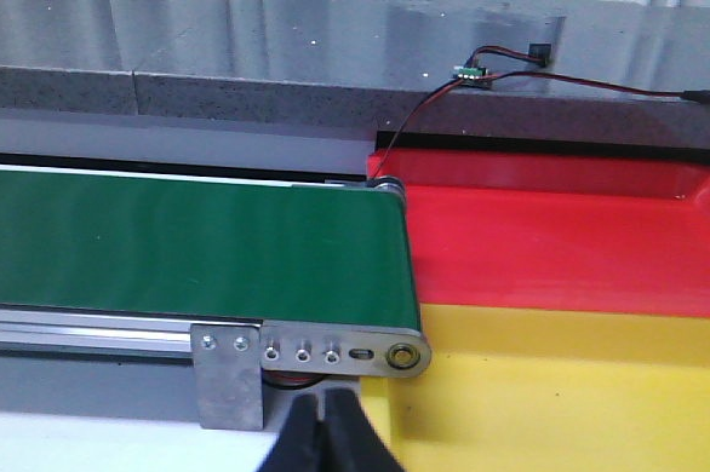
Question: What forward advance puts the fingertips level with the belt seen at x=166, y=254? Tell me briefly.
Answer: Approx. 22.0 centimeters.

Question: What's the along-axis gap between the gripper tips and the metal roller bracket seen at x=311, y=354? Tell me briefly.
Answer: Estimated 15.6 centimeters.

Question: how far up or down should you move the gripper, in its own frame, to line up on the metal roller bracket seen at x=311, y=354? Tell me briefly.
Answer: Go 6.4 centimeters down.

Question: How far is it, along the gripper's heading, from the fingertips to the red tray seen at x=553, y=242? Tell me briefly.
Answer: 36.3 centimeters ahead.

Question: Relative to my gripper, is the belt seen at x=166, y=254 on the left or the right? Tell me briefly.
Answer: Left, as far as I can tell.

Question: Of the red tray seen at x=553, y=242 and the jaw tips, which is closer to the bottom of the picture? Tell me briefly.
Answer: The jaw tips are closer to the bottom edge than the red tray seen at x=553, y=242.

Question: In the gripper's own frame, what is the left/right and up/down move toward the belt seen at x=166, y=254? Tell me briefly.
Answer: It's 8.7 centimeters left and 3.4 centimeters down.

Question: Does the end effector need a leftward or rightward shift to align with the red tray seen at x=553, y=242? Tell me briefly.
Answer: Looks like right.

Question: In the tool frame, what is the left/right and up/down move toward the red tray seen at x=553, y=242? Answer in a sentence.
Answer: It's 18.9 centimeters right and 7.2 centimeters down in the gripper's frame.

